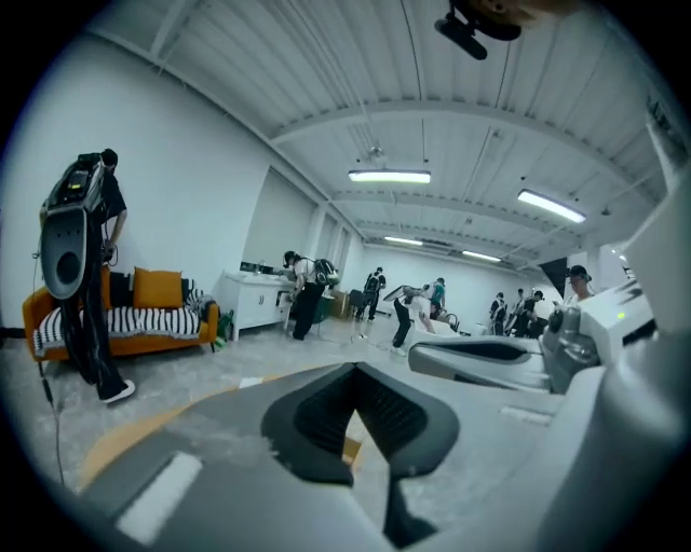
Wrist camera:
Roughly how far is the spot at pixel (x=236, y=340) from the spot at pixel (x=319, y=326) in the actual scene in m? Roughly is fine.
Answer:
1.6 m
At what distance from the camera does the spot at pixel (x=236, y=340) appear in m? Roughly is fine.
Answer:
1.7 m
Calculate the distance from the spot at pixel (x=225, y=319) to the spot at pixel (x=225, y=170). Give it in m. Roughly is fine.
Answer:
1.8 m
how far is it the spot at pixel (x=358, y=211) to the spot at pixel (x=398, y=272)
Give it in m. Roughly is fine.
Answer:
2.2 m
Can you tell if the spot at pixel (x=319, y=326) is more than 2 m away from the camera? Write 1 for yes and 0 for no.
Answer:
1
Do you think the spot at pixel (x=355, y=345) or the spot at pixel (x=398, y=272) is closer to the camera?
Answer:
The spot at pixel (x=355, y=345)
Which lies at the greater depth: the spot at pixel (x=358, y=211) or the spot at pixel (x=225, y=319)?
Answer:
The spot at pixel (x=358, y=211)
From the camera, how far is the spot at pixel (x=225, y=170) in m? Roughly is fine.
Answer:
1.5 m
